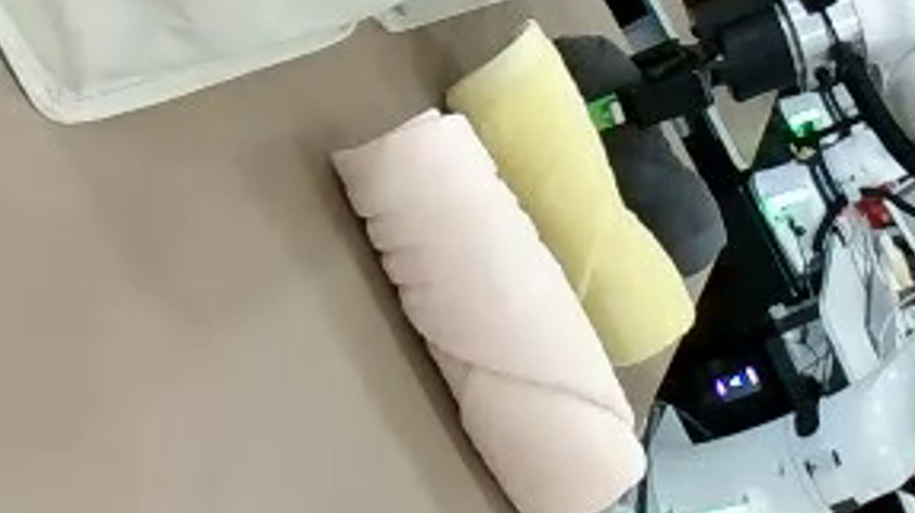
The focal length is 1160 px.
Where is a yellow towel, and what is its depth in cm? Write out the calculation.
Location: (521, 103)
Edge pixels: (492, 61), (672, 343)
Span in the image = √((672 − 492)² + (343 − 61)²) = 335 px
Physical span ≈ 21.2 cm
Distance from the camera = focal length × physical span / span in the image = 1160 × 21.2 / 335 = 73.4 cm
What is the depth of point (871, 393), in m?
1.040
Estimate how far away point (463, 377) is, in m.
0.553
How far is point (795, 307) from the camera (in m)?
2.082
